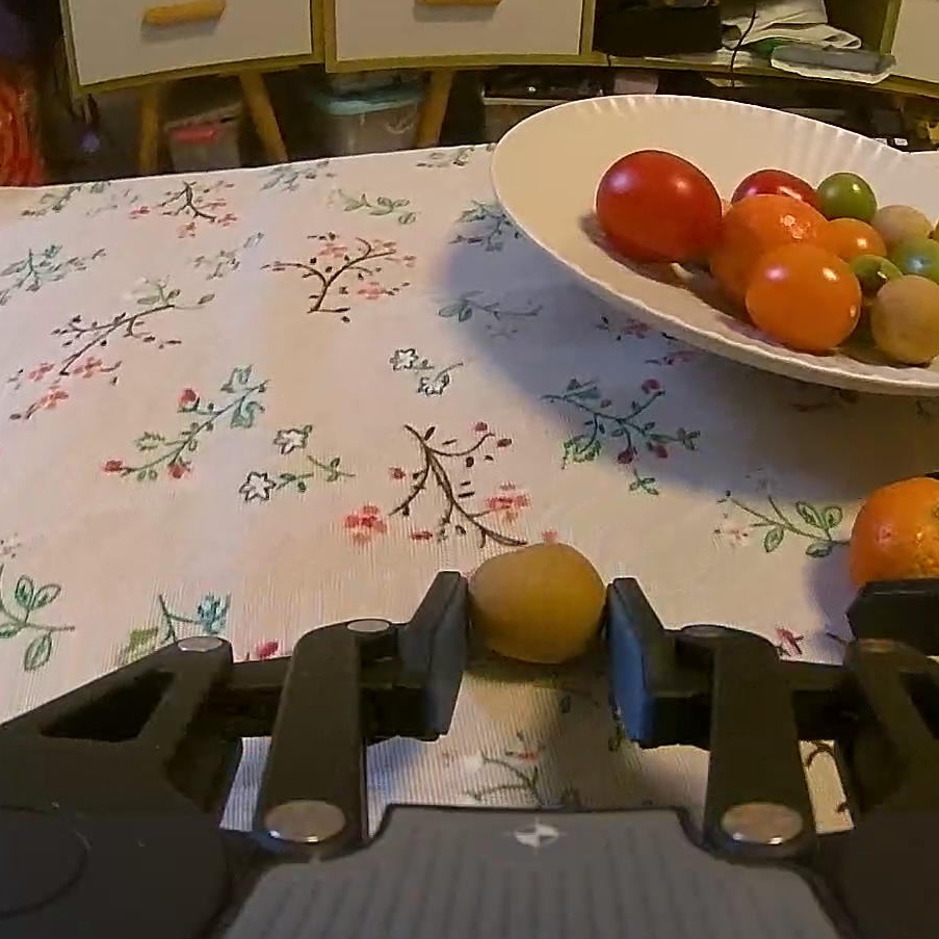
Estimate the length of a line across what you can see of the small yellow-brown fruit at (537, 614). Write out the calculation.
Real size: about 2.4 cm
Edges: (537, 544), (537, 664)
Size in the image = 664 - 544 = 120 px
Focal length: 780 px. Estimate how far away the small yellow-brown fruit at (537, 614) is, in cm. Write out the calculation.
Depth = focal length * real size / size in the image = 780 * 2.4 / 120 = 15.6 cm
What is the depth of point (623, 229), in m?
0.232
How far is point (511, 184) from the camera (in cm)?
23.2
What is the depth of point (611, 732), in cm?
14.4
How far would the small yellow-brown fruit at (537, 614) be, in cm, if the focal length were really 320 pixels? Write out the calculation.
Depth = focal length * real size / size in the image = 320 * 2.4 / 120 = 6.4 cm
